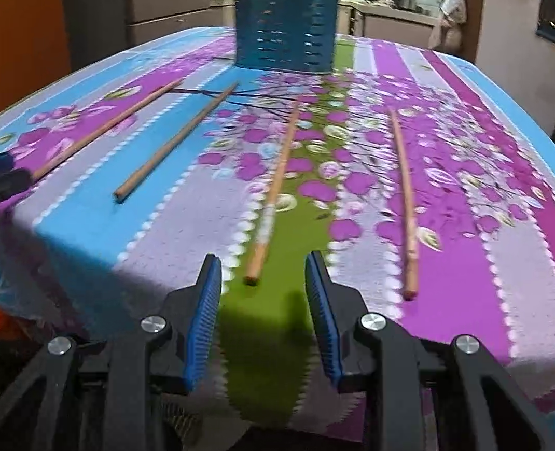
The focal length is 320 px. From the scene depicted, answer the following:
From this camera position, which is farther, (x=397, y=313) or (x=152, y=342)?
(x=397, y=313)

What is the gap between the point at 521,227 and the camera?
17.7 centimetres

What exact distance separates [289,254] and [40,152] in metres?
0.253

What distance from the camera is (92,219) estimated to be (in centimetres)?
17.3

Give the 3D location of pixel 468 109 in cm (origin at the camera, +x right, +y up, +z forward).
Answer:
(25.2, 14.3, 34.2)

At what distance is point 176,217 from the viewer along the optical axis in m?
0.179

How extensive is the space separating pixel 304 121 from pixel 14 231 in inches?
10.25

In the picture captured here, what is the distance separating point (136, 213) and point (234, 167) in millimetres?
76

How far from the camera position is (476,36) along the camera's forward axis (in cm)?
111.1

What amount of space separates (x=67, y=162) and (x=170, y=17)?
41.60 inches

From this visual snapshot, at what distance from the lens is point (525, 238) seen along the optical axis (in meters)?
0.169

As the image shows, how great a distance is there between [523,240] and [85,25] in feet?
4.250

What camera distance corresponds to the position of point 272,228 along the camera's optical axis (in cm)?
17.5

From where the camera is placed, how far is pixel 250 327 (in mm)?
135

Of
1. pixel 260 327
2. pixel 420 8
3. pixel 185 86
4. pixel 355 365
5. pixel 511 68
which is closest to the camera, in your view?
pixel 355 365

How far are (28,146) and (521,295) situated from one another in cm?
42.0

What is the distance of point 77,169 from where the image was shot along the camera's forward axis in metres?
0.213

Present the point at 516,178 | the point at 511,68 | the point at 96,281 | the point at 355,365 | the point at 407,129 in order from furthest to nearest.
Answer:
the point at 511,68, the point at 407,129, the point at 516,178, the point at 96,281, the point at 355,365

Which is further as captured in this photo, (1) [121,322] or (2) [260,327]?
(1) [121,322]

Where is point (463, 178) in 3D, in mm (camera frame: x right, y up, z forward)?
(147, 33, 219)

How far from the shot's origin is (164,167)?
0.709 feet

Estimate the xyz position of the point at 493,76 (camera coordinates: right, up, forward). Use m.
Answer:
(1.121, 0.714, 1.220)

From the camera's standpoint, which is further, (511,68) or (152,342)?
(511,68)
